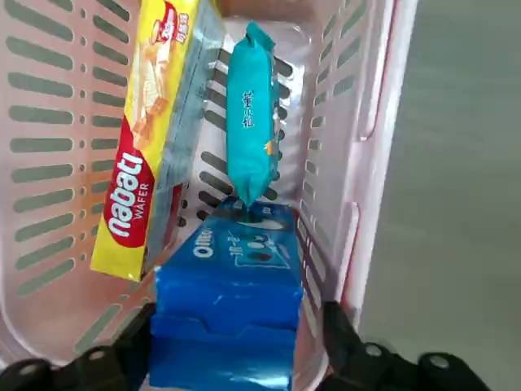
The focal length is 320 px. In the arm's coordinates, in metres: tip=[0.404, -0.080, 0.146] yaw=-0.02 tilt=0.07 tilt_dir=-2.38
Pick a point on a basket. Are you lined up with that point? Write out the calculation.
Basket: at (340, 50)
Spot straight below the gripper: (244, 307)
Gap right in the image ≈ 0.054 m
Gap up in the image ≈ 0.133 m
Image right, in the arm's axes = (cos(yaw), sin(yaw)) = (cos(-0.02), sin(-0.02)) = (1.000, -0.020)
Image up, in the arm's axes = (-sin(yaw), cos(yaw)) = (0.020, 1.000)
Move = gap right × image right + gap up × image up = 0.054 × (1.000, -0.020) + 0.133 × (0.020, 1.000) = (0.057, 0.132) m
New position = tip + move = (0.404, -0.080) + (0.057, 0.132) = (0.461, 0.052) m
Distance to move = √(0.057² + 0.132²) = 0.144 m
Lined up (within 0.02 m)? 0.144 ≥ 0.02, so no
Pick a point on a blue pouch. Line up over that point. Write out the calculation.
Blue pouch: at (225, 321)
Spot straight below the gripper: (244, 307)
Gap right in the image ≈ -0.004 m
Gap up in the image ≈ 0.011 m, ignoring height (the point only appears below the landing spot because of the viewpoint)
Image right, in the arm's axes = (cos(yaw), sin(yaw)) = (cos(-0.02), sin(-0.02)) = (1.000, -0.020)
Image up, in the arm's axes = (-sin(yaw), cos(yaw)) = (0.020, 1.000)
Move = gap right × image right + gap up × image up = -0.004 × (1.000, -0.020) + 0.011 × (0.020, 1.000) = (-0.004, 0.011) m
New position = tip + move = (0.404, -0.080) + (-0.004, 0.011) = (0.400, -0.069) m
Distance to move = √((-0.004)² + 0.011²) = 0.012 m
Lined up already (within 0.02 m)? 0.012 < 0.02, so yes
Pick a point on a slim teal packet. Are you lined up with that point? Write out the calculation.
Slim teal packet: at (252, 94)
Spot straight below the gripper: (244, 307)
Gap right in the image ≈ -0.001 m
Gap up in the image ≈ 0.116 m
Image right, in the arm's axes = (cos(yaw), sin(yaw)) = (cos(-0.02), sin(-0.02)) = (1.000, -0.020)
Image up, in the arm's axes = (-sin(yaw), cos(yaw)) = (0.020, 1.000)
Move = gap right × image right + gap up × image up = -0.001 × (1.000, -0.020) + 0.116 × (0.020, 1.000) = (0.001, 0.116) m
New position = tip + move = (0.404, -0.080) + (0.001, 0.116) = (0.405, 0.036) m
Distance to move = √(0.001² + 0.116²) = 0.116 m
Lined up (within 0.02 m)? 0.116 ≥ 0.02, so no
